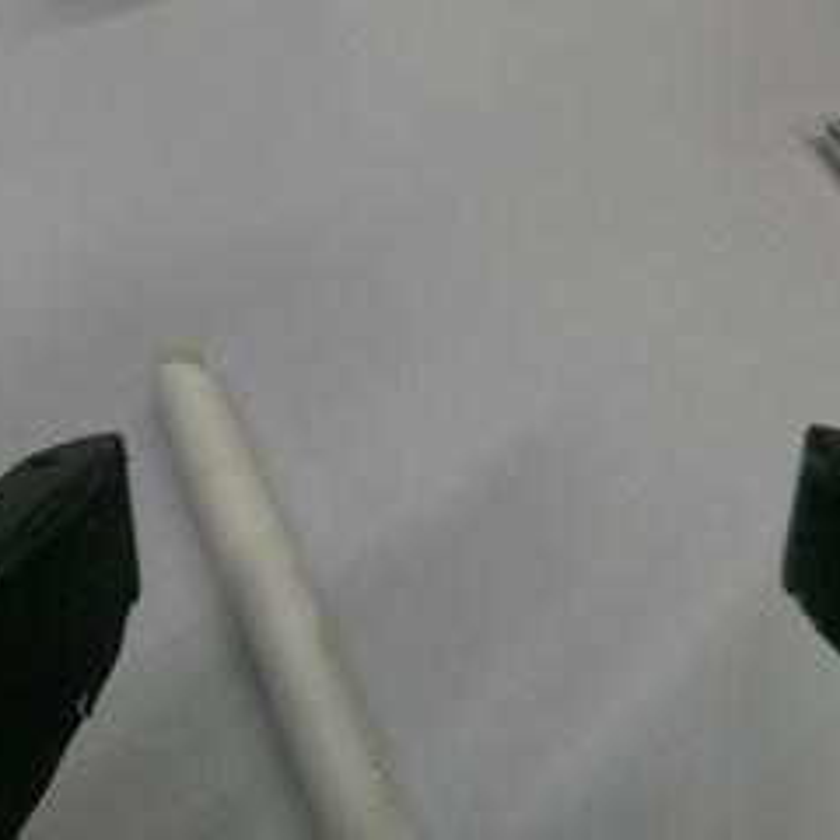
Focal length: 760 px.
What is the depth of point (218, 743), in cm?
12.0
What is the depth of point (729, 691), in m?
0.131
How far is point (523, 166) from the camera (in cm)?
19.9
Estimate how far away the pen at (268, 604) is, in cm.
12.5
